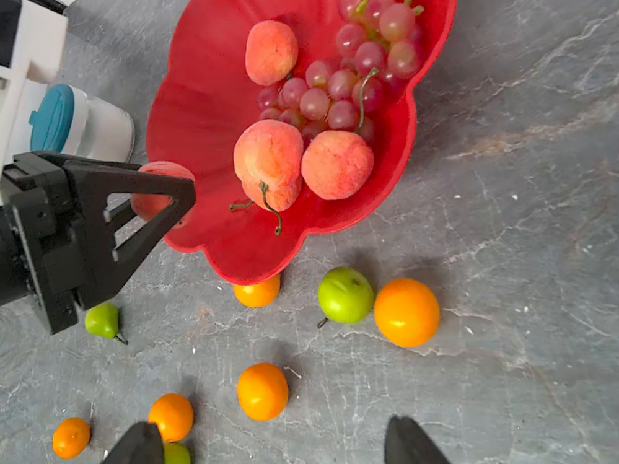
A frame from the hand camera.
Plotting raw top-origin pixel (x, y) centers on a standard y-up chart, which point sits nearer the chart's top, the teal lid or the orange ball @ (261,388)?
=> the orange ball
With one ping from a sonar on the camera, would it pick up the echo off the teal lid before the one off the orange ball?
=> no
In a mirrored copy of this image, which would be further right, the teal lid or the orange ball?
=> the teal lid
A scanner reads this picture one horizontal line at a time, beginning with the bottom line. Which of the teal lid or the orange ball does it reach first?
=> the orange ball
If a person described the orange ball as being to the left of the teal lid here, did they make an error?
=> yes
